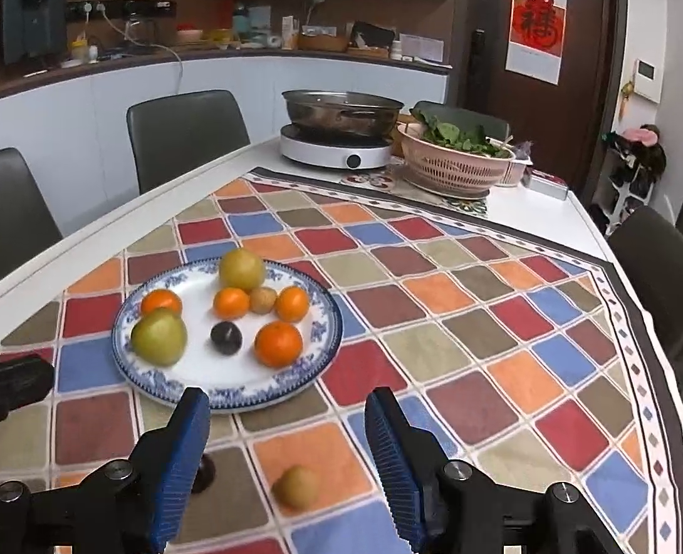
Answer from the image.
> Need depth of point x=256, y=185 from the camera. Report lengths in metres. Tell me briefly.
Roughly 0.668 m.
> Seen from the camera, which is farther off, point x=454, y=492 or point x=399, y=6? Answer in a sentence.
It's point x=399, y=6.
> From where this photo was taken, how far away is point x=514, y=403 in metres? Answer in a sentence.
Point x=514, y=403 sits about 0.310 m away.
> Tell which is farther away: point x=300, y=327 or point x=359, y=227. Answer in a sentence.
It's point x=359, y=227.
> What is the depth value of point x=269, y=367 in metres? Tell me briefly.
Roughly 0.307 m.
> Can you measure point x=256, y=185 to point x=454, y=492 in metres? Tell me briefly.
About 0.655 m apart.
